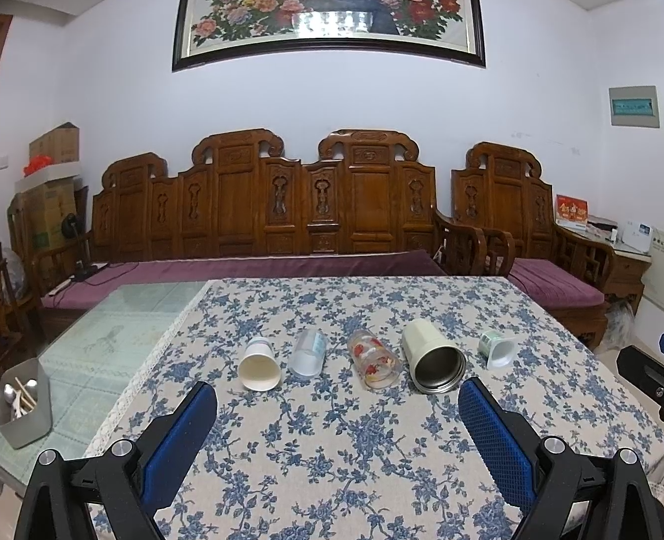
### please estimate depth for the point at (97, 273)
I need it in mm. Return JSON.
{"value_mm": 1380}

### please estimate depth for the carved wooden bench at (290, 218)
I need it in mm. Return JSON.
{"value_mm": 1565}

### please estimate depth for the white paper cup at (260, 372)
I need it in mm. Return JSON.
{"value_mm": 465}

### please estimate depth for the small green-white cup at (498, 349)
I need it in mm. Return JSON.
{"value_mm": 495}

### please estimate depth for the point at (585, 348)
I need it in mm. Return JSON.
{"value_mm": 525}

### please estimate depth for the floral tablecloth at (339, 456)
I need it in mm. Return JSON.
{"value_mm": 344}

